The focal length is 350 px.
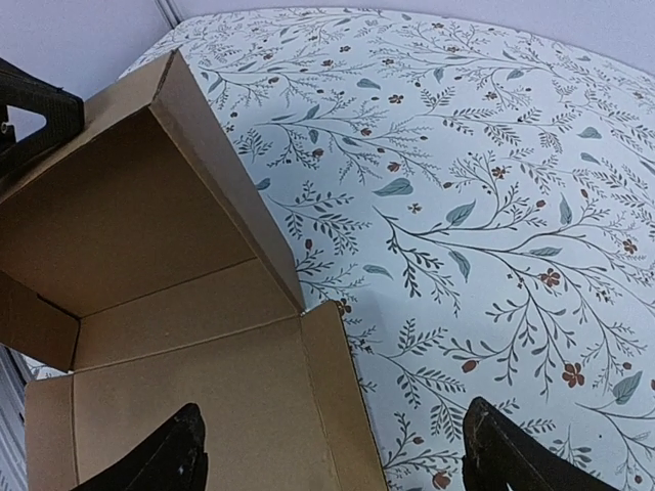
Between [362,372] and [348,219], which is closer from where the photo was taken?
[362,372]

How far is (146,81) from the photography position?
127mm

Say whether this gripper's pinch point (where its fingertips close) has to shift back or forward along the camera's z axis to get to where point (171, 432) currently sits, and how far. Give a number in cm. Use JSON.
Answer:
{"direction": "back", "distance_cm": 2.0}

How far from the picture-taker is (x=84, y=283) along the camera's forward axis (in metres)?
0.254

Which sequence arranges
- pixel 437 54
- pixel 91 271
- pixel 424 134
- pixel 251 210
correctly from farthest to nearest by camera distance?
1. pixel 437 54
2. pixel 424 134
3. pixel 91 271
4. pixel 251 210

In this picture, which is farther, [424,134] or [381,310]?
[424,134]

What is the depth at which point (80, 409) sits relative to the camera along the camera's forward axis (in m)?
0.251

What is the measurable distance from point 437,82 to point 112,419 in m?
0.481

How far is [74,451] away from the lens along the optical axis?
0.753 ft

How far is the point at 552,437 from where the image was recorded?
0.175 m

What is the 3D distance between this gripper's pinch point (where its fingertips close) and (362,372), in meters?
0.142

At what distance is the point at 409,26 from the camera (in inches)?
17.13

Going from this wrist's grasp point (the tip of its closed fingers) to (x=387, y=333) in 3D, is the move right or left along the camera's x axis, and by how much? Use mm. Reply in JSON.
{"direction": "right", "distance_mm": 40}

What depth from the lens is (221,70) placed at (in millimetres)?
475

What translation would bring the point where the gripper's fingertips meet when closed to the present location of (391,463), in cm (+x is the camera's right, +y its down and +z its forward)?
(3.9, 9.1, 10.0)

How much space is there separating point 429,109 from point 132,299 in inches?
13.85

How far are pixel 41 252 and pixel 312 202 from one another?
0.237m

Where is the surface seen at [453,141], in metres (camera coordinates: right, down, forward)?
(0.119, -0.097, 0.310)

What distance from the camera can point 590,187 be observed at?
0.254m

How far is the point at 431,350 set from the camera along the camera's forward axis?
226 mm

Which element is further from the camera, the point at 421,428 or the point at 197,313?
the point at 197,313

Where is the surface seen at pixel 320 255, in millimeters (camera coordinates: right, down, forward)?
(-7, 10, 281)

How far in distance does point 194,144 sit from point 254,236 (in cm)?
5.9

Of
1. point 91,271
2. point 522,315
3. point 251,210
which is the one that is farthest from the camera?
point 91,271

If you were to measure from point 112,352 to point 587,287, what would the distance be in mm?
412

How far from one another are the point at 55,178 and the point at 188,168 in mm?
87

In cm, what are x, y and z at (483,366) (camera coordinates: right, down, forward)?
(10.5, 8.4, 21.1)
